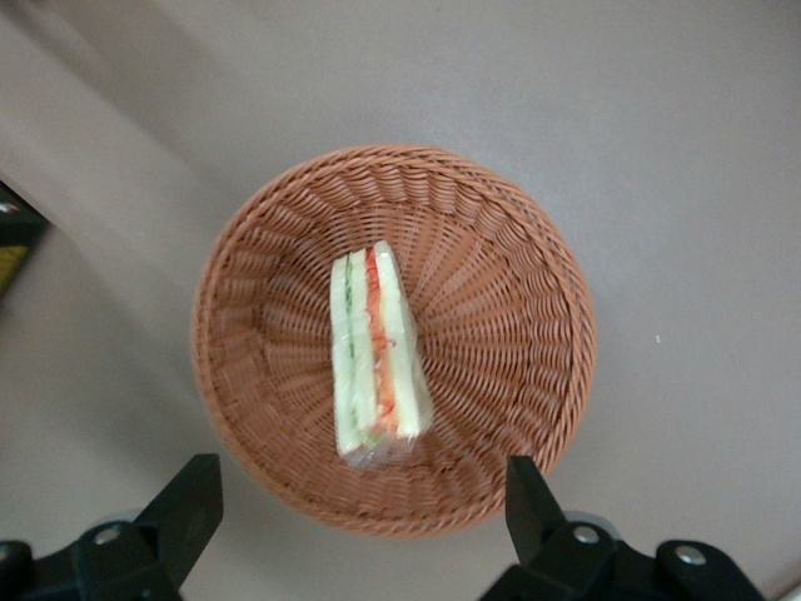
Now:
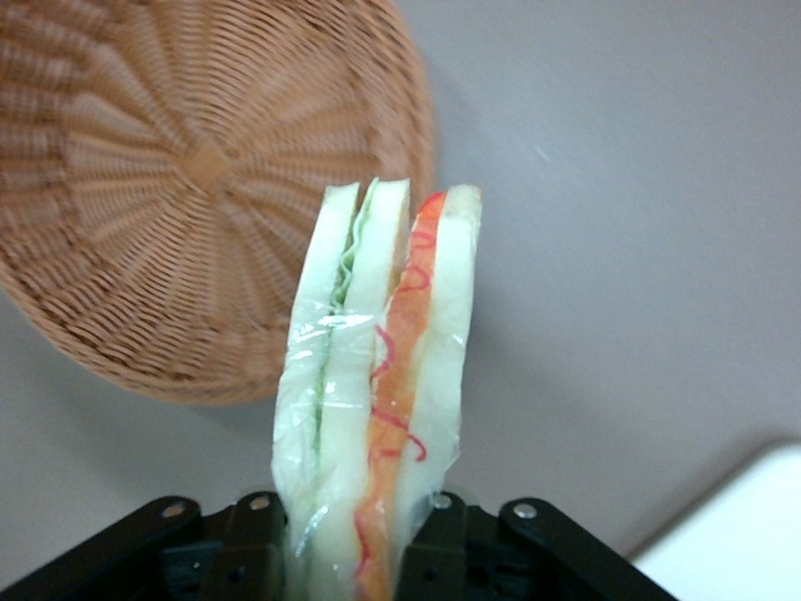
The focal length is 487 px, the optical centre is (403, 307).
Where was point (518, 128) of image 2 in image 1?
[643, 319]
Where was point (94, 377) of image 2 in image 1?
[267, 497]
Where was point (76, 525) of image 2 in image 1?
out of view
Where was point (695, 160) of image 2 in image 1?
[782, 349]
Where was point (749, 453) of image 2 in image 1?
out of view
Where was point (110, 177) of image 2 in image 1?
[303, 345]
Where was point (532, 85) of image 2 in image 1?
[656, 288]
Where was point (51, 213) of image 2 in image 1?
[255, 375]
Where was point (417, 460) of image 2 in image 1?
moved
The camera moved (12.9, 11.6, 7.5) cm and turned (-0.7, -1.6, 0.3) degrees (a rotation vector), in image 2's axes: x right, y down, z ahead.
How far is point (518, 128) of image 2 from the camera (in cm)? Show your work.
Match in image 1: (643, 319)
Lens distortion: small
Corrected for the turn = (643, 319) rotated by (0.7, 1.6, -0.3) degrees = (660, 312)
Parallax in y = 312 − 128 = 184 px
Pixels from centre = 312 − 307 = 5 px
Depth = (focal length × move down − pixels from centre × move ahead) / parallax = (487 × 11.6 − 5 × 7.5) / 184 = (5649.2 − 37.5) / 184 = 5611.7 / 184 = 30.5 cm
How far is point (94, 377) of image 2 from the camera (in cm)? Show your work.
Match in image 1: (267, 497)
Lens distortion: small
Corrected for the turn = (267, 497) rotated by (0.7, 1.6, -0.3) degrees = (283, 489)
Parallax in x = 283 − 94 = 189 px
Pixels from centre = 283 − 403 = -120 px
Depth = (focal length × move right − pixels from centre × move ahead) / parallax = (487 × 12.9 − (-120) × 7.5) / 189 = (6282.3 − (-900)) / 189 = 7182.3 / 189 = 38.0 cm
